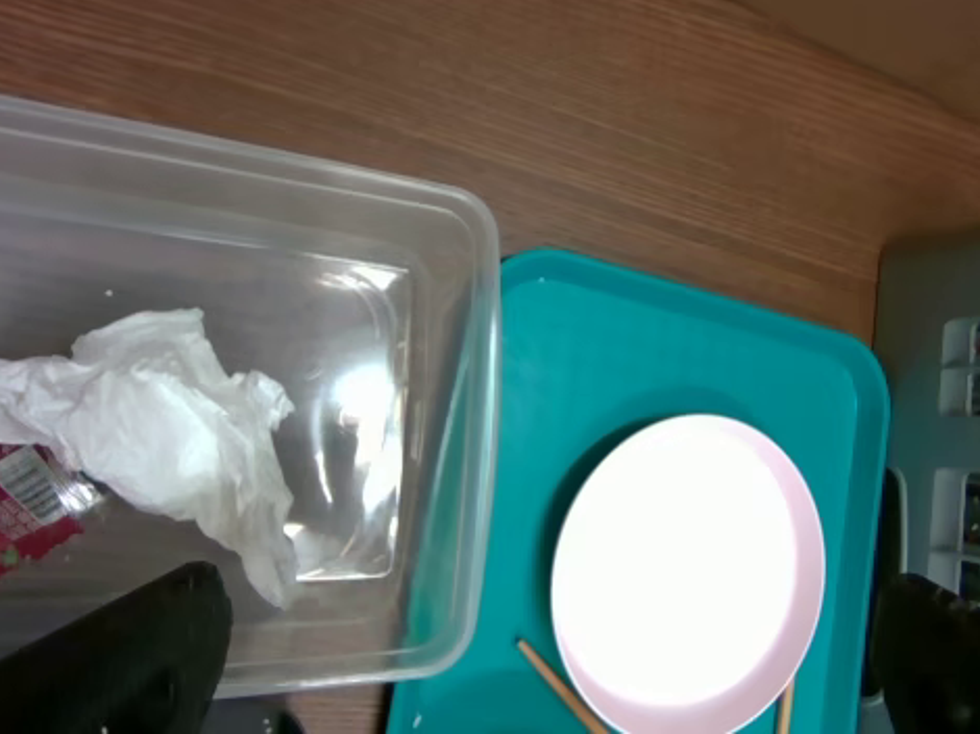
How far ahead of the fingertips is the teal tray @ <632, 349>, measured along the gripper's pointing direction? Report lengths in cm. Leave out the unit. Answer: 29.7
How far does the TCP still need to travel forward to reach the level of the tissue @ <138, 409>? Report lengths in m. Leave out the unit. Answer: 0.152
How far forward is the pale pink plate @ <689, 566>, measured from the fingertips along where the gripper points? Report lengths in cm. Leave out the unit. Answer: 24.2
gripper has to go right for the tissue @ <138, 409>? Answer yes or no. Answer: no
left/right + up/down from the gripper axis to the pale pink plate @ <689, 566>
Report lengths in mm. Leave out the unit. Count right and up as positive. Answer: (81, -219)
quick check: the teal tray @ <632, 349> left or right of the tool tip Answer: right
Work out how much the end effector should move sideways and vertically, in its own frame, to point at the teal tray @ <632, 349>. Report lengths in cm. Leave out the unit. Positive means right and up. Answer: (4.6, -10.0)
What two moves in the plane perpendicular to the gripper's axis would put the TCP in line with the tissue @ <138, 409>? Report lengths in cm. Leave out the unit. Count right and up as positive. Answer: (-15.9, -5.8)
